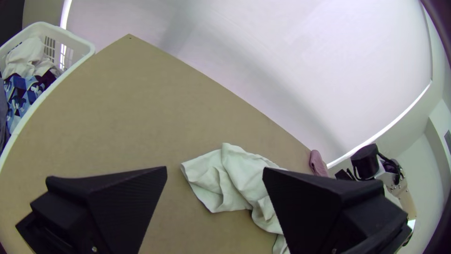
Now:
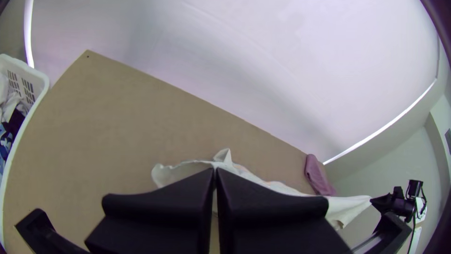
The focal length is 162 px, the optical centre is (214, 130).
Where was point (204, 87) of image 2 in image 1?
[225, 78]
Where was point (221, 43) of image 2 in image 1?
[242, 41]
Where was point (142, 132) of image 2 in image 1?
[178, 96]
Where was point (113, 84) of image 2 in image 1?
[154, 60]
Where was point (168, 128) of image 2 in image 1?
[198, 98]
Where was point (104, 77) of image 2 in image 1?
[146, 53]
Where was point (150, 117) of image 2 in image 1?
[184, 87]
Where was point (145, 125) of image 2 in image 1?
[180, 92]
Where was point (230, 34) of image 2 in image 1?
[250, 34]
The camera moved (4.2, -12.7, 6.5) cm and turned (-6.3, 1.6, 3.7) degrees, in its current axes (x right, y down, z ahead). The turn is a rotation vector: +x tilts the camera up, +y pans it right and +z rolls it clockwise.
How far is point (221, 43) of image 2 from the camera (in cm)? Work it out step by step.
Same point in image 1: (242, 41)
Lens distortion: too large to triangulate
Estimated depth ≈ 38.2 cm
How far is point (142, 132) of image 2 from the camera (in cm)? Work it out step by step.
Same point in image 1: (178, 96)
Lens distortion: too large to triangulate
Estimated depth ≈ 31.7 cm
